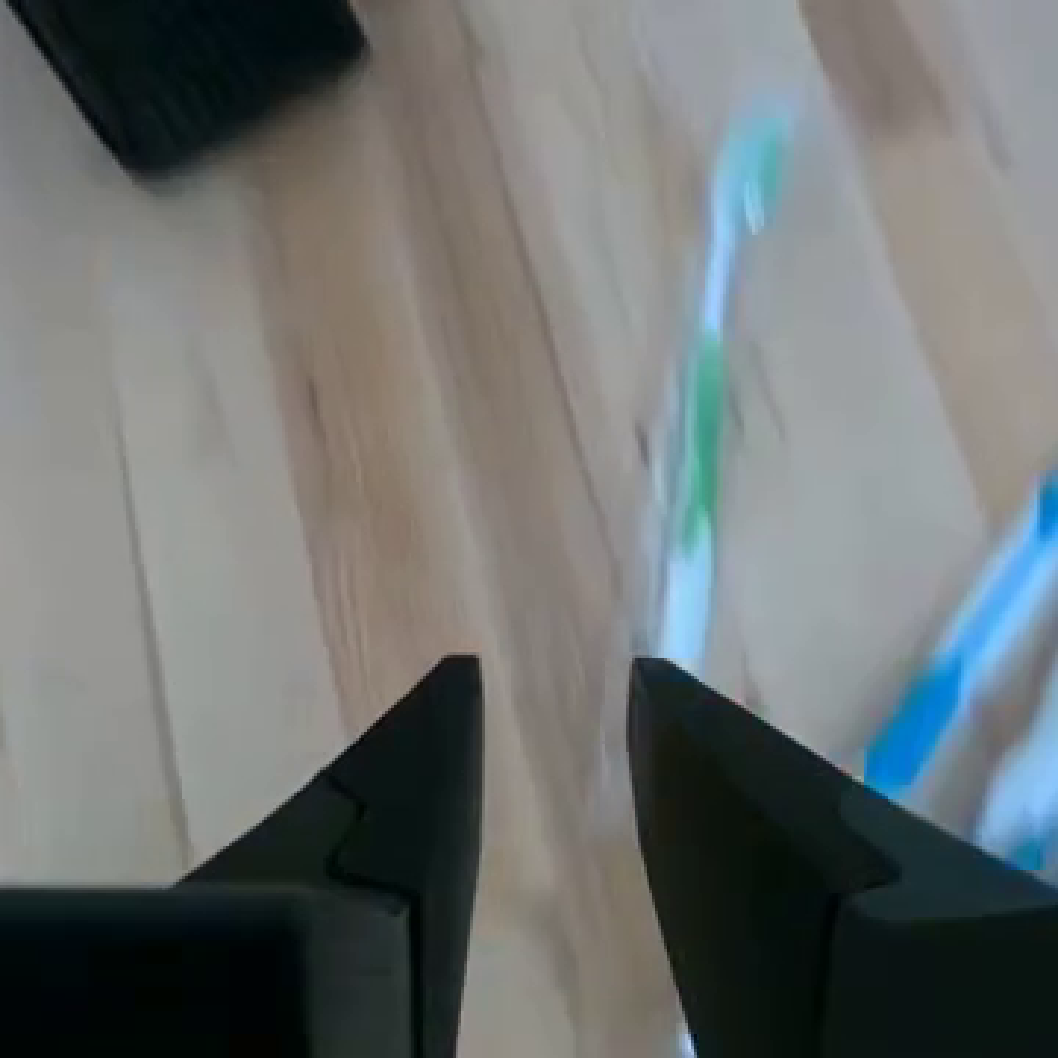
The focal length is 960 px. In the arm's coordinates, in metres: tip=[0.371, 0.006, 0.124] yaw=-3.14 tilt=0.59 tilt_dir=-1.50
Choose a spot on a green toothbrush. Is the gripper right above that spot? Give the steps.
Green toothbrush: at (703, 442)
Where the gripper would land: (531, 728)
Gap right in the image ≈ 0.047 m
Gap up in the image ≈ 0.074 m
Image right, in the arm's axes = (cos(yaw), sin(yaw)) = (cos(-3.14), sin(-3.14)) = (-1.000, -0.002)
Image up, in the arm's axes = (-sin(yaw), cos(yaw)) = (0.002, -1.000)
Move = gap right × image right + gap up × image up = 0.047 × (-1.000, -0.002) + 0.074 × (0.002, -1.000) = (-0.047, -0.074) m
Target = tip + move = (0.371, 0.006) + (-0.047, -0.074) = (0.324, -0.068) m
Length of the move = √((-0.047)² + (-0.074)²) = 0.088 m
Lined up (within 0.02 m)? 0.088 ≥ 0.02, so no
